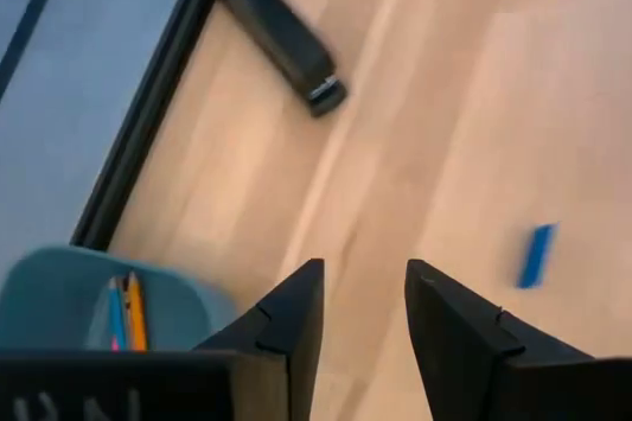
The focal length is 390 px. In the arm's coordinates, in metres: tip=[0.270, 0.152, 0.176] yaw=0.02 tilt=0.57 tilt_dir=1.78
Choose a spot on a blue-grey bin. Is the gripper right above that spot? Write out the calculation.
Blue-grey bin: pixel (51, 308)
Going straight down, the gripper lands at: (377, 288)
Gap right in the picture ~ -0.229 m
Gap up in the picture ~ -0.014 m
Picture right, in the arm's axes = (cos(yaw), sin(yaw)) = (cos(0.02), sin(0.02)) = (1.000, 0.020)
Picture up, in the arm's axes = (-sin(yaw), cos(yaw)) = (-0.020, 1.000)
Move = gap right * picture right + gap up * picture up = -0.229 * (1.000, 0.020) + (-0.014) * (-0.020, 1.000) = (-0.229, -0.019) m
Goal = tip + move = (0.270, 0.152) + (-0.229, -0.019) = (0.041, 0.133) m
Distance to move = sqrt((-0.229)**2 + (-0.019)**2) = 0.230 m
Lined up (within 0.02 m)? 0.230 >= 0.02, so no
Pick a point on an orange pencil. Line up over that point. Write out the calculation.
Orange pencil: pixel (133, 288)
Going straight down, the gripper lands at: (377, 288)
Gap right in the picture ~ -0.194 m
Gap up in the picture ~ 0.000 m
Picture right, in the arm's axes = (cos(yaw), sin(yaw)) = (cos(0.02), sin(0.02)) = (1.000, 0.020)
Picture up, in the arm's axes = (-sin(yaw), cos(yaw)) = (-0.020, 1.000)
Move = gap right * picture right + gap up * picture up = -0.194 * (1.000, 0.020) + 0.000 * (-0.020, 1.000) = (-0.194, -0.004) m
Goal = tip + move = (0.270, 0.152) + (-0.194, -0.004) = (0.076, 0.148) m
Distance to move = sqrt((-0.194)**2 + (-0.004)**2) = 0.194 m
Lined up before the move (within 0.02 m)? 0.194 >= 0.02, so no
